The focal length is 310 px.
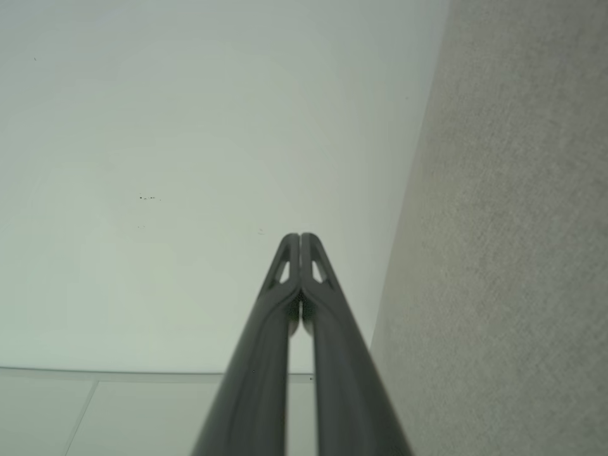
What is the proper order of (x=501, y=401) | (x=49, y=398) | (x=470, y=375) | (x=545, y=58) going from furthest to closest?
(x=49, y=398)
(x=470, y=375)
(x=501, y=401)
(x=545, y=58)

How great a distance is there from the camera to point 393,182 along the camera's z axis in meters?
0.655

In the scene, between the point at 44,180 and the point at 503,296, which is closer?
the point at 503,296

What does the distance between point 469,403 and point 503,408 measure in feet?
0.143

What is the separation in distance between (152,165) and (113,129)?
0.321 ft

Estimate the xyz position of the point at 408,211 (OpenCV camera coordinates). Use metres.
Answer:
(0.130, -0.020, 0.386)

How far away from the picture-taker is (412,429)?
13.88 inches

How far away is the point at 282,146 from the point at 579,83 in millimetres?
507

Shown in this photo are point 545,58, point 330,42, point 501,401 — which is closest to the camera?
point 545,58

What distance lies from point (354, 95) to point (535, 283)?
46.9 centimetres

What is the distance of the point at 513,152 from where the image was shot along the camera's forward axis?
7.64 inches

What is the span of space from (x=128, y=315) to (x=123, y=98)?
638mm

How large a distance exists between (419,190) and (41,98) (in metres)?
0.701

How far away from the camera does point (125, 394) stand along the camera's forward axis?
2.994ft

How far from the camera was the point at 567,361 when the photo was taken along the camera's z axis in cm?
15.5

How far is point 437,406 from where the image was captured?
11.57 inches

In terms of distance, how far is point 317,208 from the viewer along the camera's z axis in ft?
2.277

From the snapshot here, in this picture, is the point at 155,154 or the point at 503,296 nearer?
the point at 503,296

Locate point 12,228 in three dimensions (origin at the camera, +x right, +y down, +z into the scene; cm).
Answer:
(-72.8, 0.2, 73.2)

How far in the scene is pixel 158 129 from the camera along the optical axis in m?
0.596

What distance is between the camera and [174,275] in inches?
32.12

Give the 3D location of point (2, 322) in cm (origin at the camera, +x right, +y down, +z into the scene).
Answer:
(-97.5, 30.8, 93.9)

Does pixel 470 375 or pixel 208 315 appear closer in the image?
pixel 470 375
